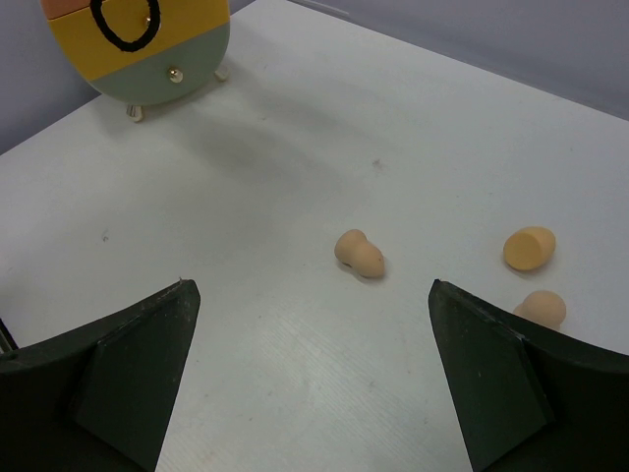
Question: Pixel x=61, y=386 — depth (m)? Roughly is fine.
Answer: Around 0.07 metres.

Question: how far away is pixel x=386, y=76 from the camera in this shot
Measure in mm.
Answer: 601 millimetres from the camera.

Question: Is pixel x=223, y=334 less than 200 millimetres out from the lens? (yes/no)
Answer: no

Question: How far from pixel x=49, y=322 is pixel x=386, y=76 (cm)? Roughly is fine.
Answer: About 56 centimetres.

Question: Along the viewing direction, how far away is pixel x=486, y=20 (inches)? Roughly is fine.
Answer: About 23 inches from the camera.

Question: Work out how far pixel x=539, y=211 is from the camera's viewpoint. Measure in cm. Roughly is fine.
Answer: Maybe 43 centimetres.

